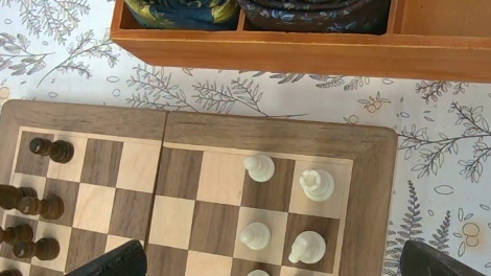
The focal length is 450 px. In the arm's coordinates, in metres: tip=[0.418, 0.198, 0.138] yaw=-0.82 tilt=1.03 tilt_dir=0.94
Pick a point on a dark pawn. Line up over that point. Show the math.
Dark pawn: pixel (55, 150)
Where the gripper would land: (334, 253)
Offset right in the image ≈ -0.185 m
Offset up in the image ≈ 0.070 m
Image right, in the arm's axes = (cos(yaw), sin(yaw)) = (cos(-0.82), sin(-0.82)) = (0.682, -0.731)
Image up, in the arm's axes = (-sin(yaw), cos(yaw)) = (0.731, 0.682)
Move = offset right × image right + offset up × image up = -0.185 × (0.682, -0.731) + 0.070 × (0.731, 0.682) = (-0.075, 0.183) m
Target = tip + move = (0.418, 0.198) + (-0.075, 0.183) = (0.343, 0.381) m
Distance to move = √((-0.075)² + 0.183²) = 0.198 m
Already lined up (within 0.02 m)? 0.198 ≥ 0.02, so no
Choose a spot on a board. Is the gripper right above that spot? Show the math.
Board: pixel (172, 197)
Where the gripper would land: (334, 253)
Offset right in the image ≈ -0.101 m
Offset up in the image ≈ 0.035 m
Image right, in the arm's axes = (cos(yaw), sin(yaw)) = (cos(-0.82), sin(-0.82)) = (0.682, -0.731)
Image up, in the arm's axes = (-sin(yaw), cos(yaw)) = (0.731, 0.682)
Move = offset right × image right + offset up × image up = -0.101 × (0.682, -0.731) + 0.035 × (0.731, 0.682) = (-0.043, 0.098) m
Target = tip + move = (0.418, 0.198) + (-0.043, 0.098) = (0.375, 0.296) m
Distance to move = √((-0.043)² + 0.098²) = 0.107 m
Lined up (within 0.02 m)? 0.107 ≥ 0.02, so no
